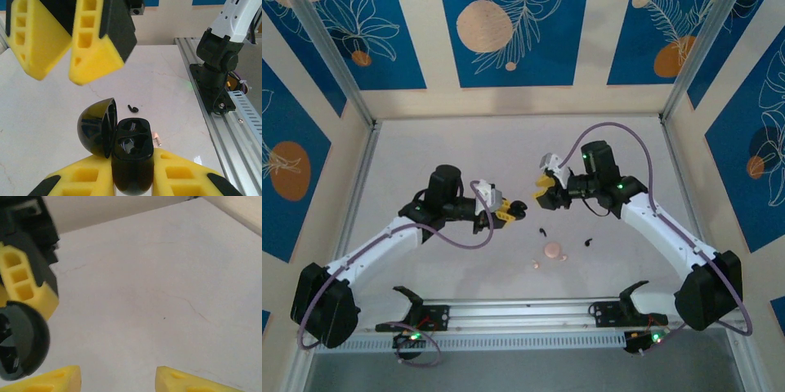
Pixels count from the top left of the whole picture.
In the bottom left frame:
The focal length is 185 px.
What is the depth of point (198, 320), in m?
0.369
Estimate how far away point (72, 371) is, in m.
0.082
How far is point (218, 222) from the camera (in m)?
0.565
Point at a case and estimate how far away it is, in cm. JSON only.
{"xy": [15, 341], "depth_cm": 10.1}
